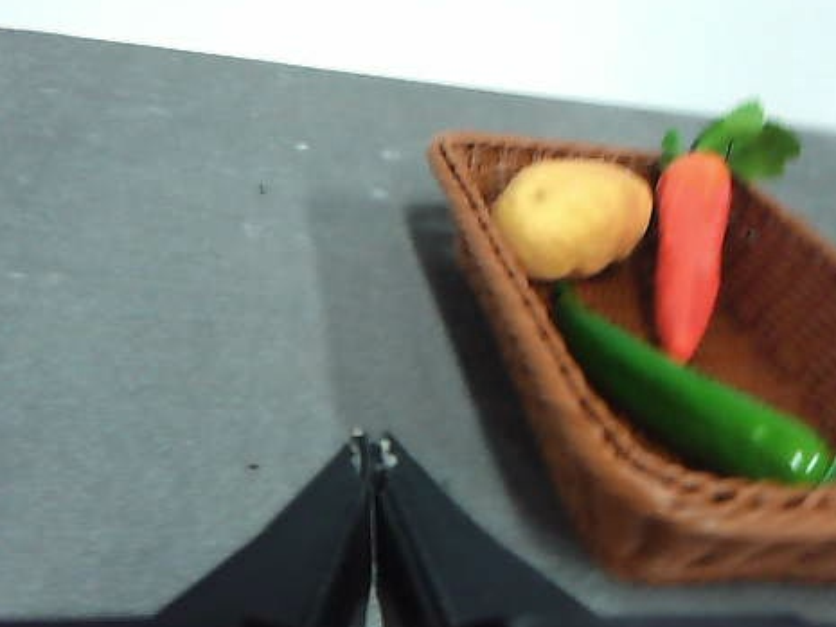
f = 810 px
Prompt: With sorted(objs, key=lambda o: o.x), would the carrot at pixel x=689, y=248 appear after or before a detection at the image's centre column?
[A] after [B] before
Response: A

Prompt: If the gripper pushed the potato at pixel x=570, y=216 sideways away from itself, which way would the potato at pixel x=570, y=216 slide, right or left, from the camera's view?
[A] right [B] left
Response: A

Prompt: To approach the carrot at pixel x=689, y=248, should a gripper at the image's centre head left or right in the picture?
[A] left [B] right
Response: B

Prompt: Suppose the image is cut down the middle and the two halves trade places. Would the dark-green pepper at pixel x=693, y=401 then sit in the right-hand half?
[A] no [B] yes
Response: A

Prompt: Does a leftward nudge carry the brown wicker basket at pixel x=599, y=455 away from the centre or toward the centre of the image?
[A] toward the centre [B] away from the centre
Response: A

